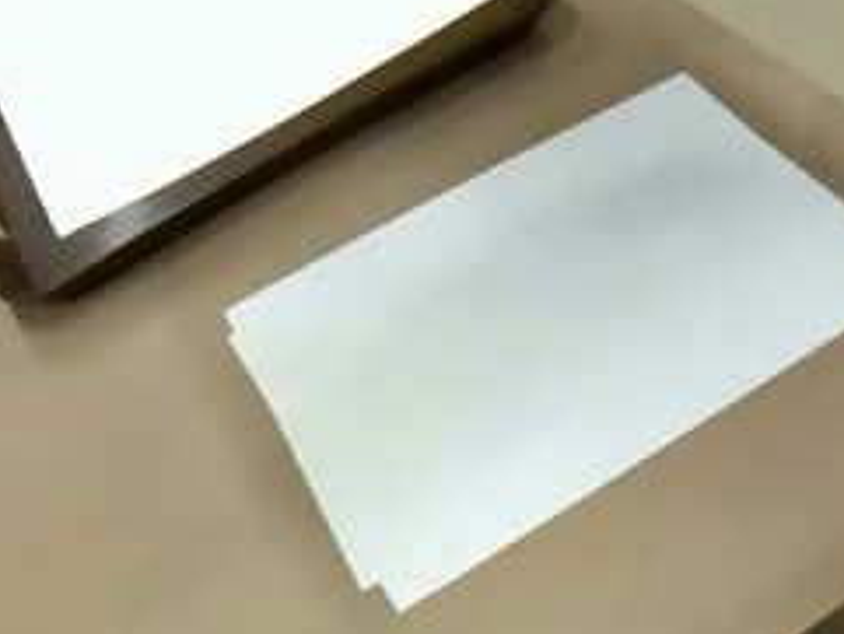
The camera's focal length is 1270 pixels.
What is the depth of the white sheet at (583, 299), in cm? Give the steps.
Real size ≈ 29.6 cm
Endpoints: (304, 467), (799, 170)
Size in pixels = √((799 − 304)² + (467 − 170)²) = 577 px
Depth = focal length × real size / size in pixels = 1270 × 29.6 / 577 = 65.2 cm
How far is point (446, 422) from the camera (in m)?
0.593
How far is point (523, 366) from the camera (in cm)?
60.2
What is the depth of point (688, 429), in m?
0.555
